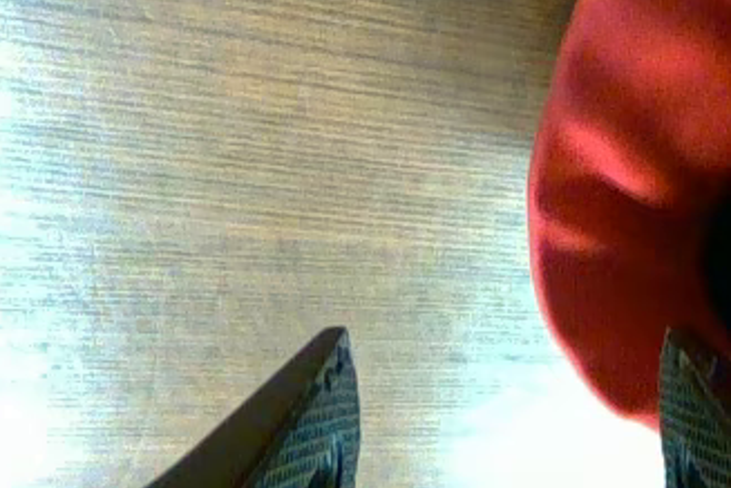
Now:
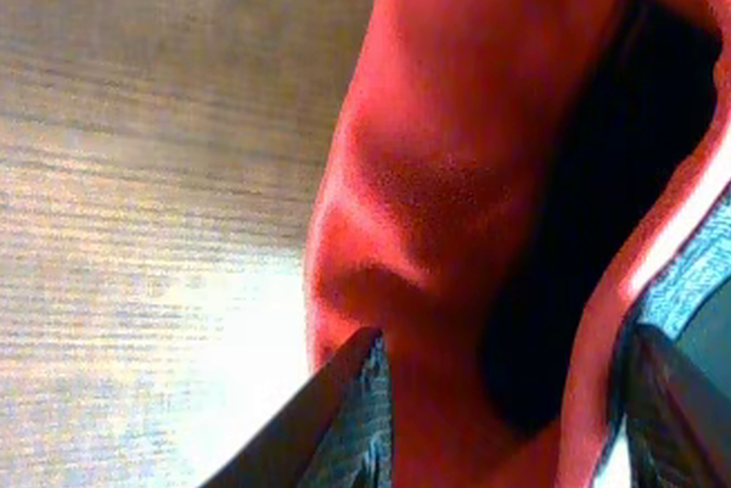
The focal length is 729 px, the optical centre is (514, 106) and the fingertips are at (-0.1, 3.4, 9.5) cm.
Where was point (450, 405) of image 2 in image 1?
[668, 303]
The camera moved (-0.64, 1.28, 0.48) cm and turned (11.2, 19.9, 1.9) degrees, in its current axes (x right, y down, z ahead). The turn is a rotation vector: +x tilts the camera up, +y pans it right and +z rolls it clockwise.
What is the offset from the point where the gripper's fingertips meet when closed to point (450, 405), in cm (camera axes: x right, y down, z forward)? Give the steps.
In image 1: (668, 303)
Lens distortion: small
With the camera's turn undone = (668, 303) rotated by (-11.2, -19.9, -1.9) degrees = (422, 462)
Parallax in y = 462 - 405 = 57 px
Pixels from centre = 462 - 106 = 356 px
Depth = (focal length × move down - pixels from centre × move ahead) / parallax = (729 × 1.28 - 356 × 0.48) / 57 = (933.12 - 170.88) / 57 = 762.24 / 57 = 13.4 cm
Right of the camera = (x - centre x) × depth / focal length = (450 - 514) × 13.4 / 729 = -1.2 cm
Down from the camera = (y - centre y) × depth / focal length = (405 - 106) × 13.4 / 729 = 5.5 cm
From the fingertips = (right, down, depth) - fingertips = (-1.2, 5.5, 13.4) - (-0.1, 3.4, 9.5) = (-1.1, 2.1, 3.9) cm
Between the fingers? no
